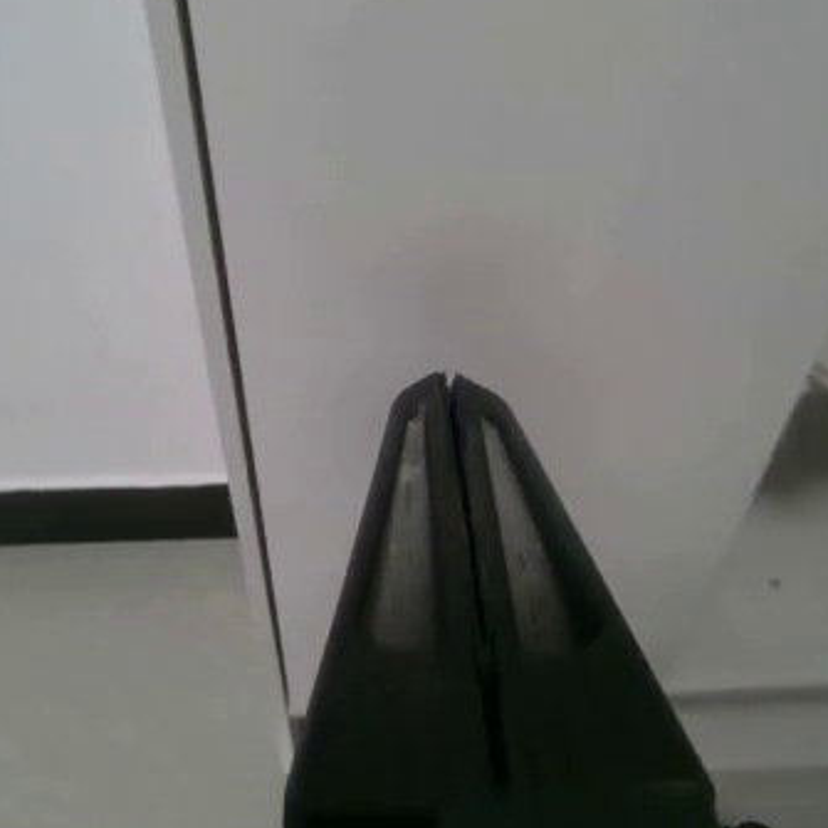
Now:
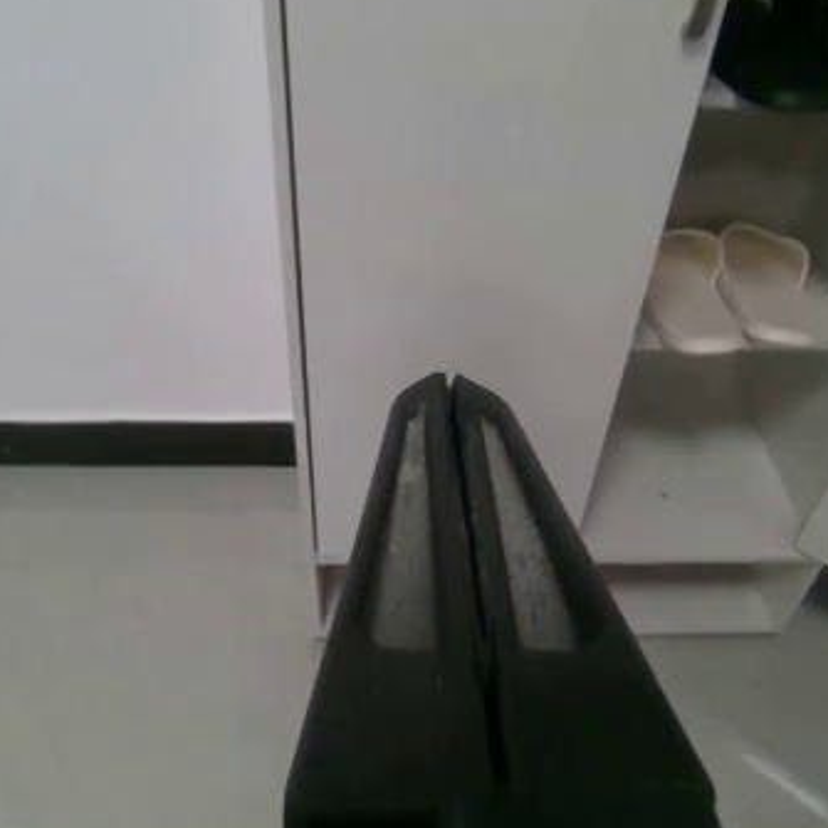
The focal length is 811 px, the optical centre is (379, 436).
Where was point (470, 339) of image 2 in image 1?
[516, 399]
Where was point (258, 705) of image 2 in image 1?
out of view
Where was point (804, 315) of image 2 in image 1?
out of view
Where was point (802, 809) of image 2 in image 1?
out of view
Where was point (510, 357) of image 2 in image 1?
[583, 425]
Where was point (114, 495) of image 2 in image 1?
[14, 589]
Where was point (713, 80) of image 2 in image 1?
out of view
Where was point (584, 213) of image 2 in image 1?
[739, 164]
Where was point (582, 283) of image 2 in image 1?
[719, 295]
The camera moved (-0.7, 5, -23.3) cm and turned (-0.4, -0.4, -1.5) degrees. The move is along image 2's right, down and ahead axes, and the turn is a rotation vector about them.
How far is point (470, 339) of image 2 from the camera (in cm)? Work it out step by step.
Match in image 1: (516, 399)
Lens distortion: small
Without the rotation = (516, 399) rotated by (0.4, 0.4, 1.5) degrees = (523, 397)
Disparity in y = 397 - 339 = 58 px
Pixels from centre = 397 - 436 = -39 px
Depth = (focal length * move down - pixels from centre * move ahead) / disparity = (811 * 5 - (-39) * (-23.3)) / 58 = (4055 - 908.7) / 58 = 3146.3 / 58 = 54.2 cm
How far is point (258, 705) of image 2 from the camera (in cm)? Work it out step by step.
Match in image 1: out of view, so can't triangulate
Depth ≈ 74.5 cm
